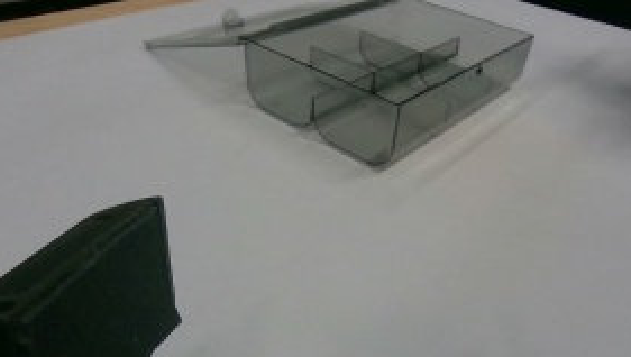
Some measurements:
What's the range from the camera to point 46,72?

14.4 in.

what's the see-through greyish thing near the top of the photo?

it's a plastic compartment box with its lid open.

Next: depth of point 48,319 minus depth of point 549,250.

-6.7 in.

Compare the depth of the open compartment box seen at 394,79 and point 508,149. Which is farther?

The open compartment box seen at 394,79.

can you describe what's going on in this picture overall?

a see-through plastic container with its lid open sits on a plain white surface. a dark, angular piece, likely part of the gripper, pokes in from the lower left corner. the rest of the surface is mostly empty.

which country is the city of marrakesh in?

marrakesh is in morocco.

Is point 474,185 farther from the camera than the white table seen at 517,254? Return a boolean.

True

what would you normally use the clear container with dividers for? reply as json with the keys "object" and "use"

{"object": "clear container with dividers", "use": "storing and sorting small items"}

